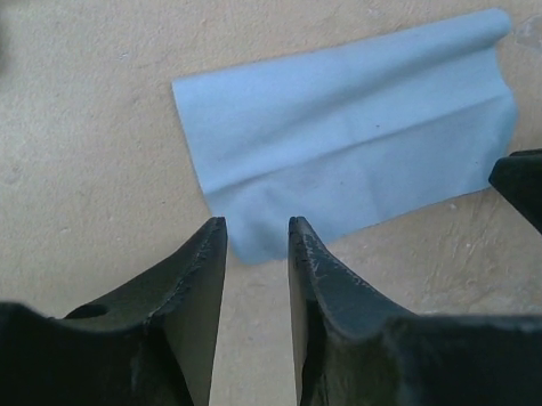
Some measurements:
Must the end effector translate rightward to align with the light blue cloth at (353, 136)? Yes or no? yes
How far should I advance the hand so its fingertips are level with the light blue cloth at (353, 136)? Ignoring sideways offset, the light blue cloth at (353, 136) is ahead of the fingertips along the approach axis by 4.7 cm.
